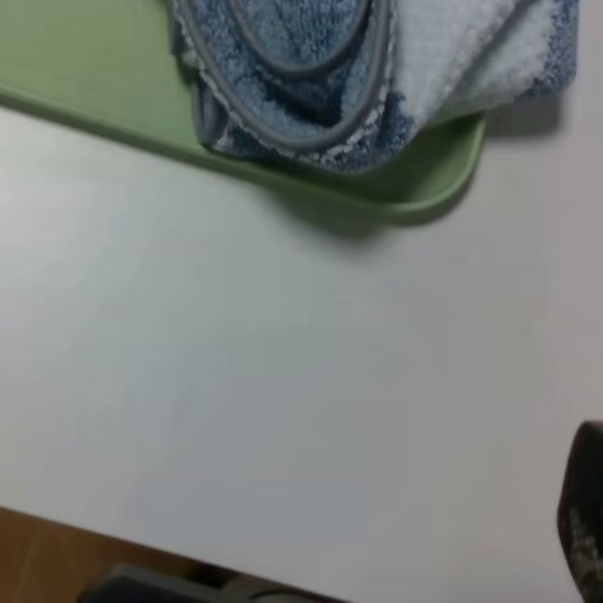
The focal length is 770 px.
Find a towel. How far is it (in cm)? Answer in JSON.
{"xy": [325, 81], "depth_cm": 28.4}
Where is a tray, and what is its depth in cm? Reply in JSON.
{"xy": [83, 60], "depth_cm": 35.0}
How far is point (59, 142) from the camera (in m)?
0.343
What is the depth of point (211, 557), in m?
0.317
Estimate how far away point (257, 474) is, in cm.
32.6
